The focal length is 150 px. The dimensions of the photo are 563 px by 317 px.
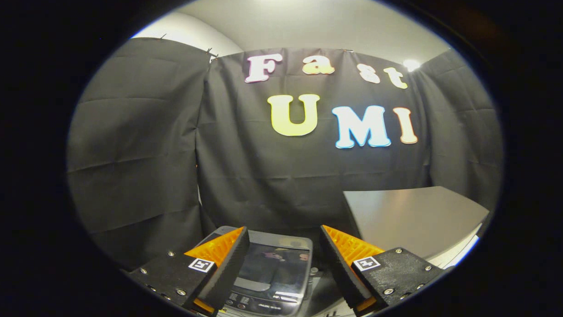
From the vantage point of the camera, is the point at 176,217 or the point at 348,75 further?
the point at 348,75

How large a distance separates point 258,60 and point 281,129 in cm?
68.9

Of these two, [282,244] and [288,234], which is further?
[288,234]

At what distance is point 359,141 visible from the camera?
2.683 feet

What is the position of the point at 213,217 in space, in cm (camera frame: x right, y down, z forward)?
(-46.3, 44.8, 86.2)

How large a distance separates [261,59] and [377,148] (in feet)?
3.615

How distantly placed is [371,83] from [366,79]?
4.3cm

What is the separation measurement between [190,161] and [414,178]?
144.6 centimetres

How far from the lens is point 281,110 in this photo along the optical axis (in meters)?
0.903

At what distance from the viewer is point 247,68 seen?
91.3cm

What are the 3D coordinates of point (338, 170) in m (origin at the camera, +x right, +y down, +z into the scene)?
(0.335, 0.077, 0.844)

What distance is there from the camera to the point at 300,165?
34.41 inches

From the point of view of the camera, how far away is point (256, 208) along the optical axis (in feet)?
2.881

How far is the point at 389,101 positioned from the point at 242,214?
1316 millimetres

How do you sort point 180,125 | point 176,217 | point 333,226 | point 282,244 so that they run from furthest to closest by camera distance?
1. point 333,226
2. point 180,125
3. point 176,217
4. point 282,244

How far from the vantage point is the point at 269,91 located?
0.912 metres

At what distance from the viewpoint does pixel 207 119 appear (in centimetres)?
85.3

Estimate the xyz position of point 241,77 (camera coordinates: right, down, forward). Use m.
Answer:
(-0.291, -0.669, 0.905)

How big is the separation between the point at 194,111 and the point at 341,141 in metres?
0.961

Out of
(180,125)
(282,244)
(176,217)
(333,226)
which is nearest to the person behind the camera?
(282,244)

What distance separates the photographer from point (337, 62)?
852 millimetres

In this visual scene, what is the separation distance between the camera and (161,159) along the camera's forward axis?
0.614 meters

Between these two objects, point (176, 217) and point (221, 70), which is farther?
point (221, 70)
